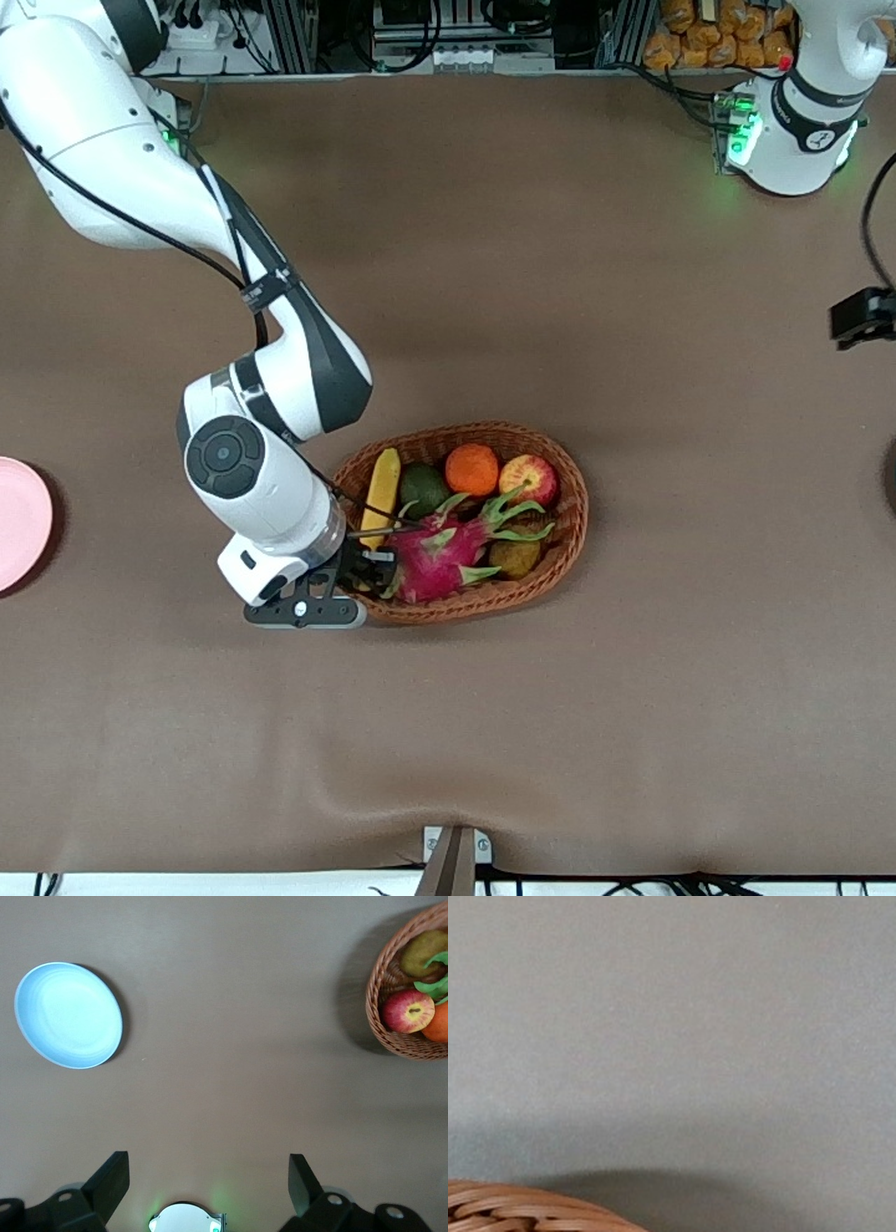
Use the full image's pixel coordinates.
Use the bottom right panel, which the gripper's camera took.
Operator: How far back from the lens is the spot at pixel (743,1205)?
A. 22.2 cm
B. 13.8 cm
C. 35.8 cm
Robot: A
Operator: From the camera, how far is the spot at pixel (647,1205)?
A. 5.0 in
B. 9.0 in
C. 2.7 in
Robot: B
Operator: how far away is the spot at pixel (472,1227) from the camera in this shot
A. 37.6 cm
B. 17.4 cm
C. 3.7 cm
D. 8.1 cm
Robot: B
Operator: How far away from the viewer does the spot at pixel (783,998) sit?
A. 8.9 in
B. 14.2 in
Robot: A
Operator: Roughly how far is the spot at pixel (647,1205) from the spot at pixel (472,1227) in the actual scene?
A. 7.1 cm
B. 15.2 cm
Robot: A
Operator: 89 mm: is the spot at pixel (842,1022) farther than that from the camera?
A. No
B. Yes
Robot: B
